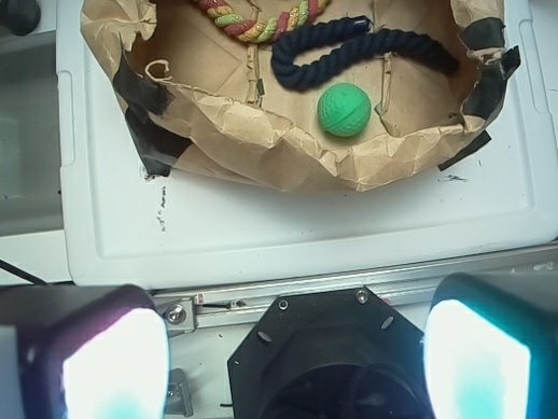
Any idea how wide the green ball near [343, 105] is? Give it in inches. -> 1.6 inches
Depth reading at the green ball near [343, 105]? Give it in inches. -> 10.5 inches
